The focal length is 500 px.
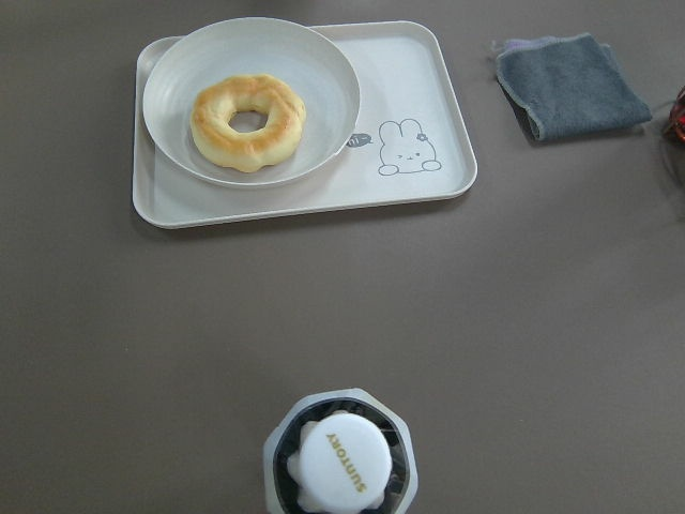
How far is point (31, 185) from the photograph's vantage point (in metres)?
0.438

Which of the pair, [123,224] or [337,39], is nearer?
[123,224]

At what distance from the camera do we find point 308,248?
42.4 cm

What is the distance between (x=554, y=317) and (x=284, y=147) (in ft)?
0.883

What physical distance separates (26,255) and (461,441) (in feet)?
1.235

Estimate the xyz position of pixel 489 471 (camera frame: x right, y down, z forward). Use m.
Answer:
(0.105, 0.151, 0.355)

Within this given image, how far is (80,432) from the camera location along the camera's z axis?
0.354 m

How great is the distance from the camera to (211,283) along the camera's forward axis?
0.407 metres

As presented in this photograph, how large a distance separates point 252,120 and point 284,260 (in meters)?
0.145

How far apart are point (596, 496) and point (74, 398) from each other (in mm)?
382

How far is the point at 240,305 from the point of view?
400mm

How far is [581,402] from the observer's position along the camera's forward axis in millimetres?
380

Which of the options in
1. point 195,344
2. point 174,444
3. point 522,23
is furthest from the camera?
point 522,23

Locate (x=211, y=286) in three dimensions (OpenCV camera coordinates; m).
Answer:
(-0.107, 0.022, 0.406)

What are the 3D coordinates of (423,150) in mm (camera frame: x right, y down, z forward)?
(76, -104, 473)

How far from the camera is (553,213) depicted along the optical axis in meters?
0.451

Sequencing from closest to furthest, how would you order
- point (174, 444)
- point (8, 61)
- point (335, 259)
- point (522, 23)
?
point (174, 444) < point (335, 259) < point (8, 61) < point (522, 23)

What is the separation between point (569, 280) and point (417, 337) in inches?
5.65

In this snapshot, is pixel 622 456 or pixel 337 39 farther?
pixel 337 39

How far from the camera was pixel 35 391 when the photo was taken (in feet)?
1.195

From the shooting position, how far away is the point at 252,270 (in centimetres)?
41.4

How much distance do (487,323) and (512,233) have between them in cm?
9.0

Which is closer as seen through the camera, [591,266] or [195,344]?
[195,344]
